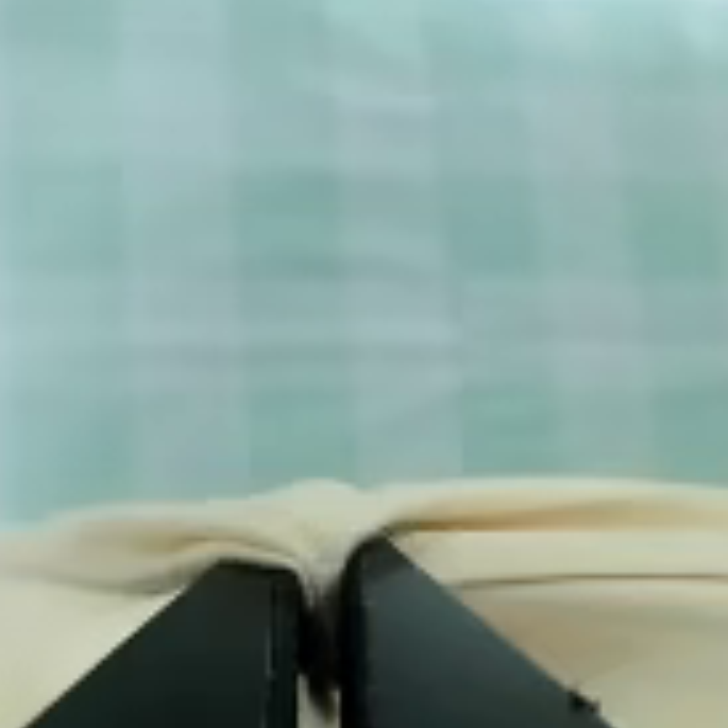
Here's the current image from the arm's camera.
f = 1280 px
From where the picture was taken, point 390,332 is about 45 centimeters away.
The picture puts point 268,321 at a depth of 44 centimeters.
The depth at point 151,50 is 46 centimeters.
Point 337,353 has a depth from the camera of 45 centimeters.
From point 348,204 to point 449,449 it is 10 centimeters.
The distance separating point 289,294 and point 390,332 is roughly 4 centimeters.
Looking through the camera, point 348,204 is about 46 centimeters away.
